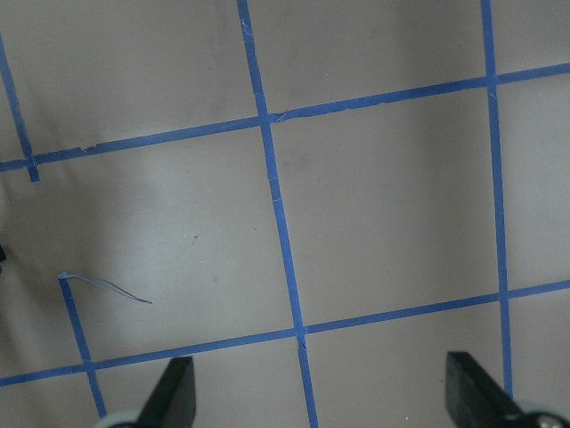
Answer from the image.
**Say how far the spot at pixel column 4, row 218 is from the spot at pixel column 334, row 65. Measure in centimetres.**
~38.3 cm

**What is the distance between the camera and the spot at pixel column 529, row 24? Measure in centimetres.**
~41.8 cm

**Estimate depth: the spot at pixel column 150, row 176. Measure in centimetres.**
~43.6 cm

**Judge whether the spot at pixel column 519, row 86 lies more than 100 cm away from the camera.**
nope

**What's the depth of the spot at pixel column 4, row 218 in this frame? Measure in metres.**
~0.439 m

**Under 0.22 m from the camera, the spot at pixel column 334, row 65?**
nope

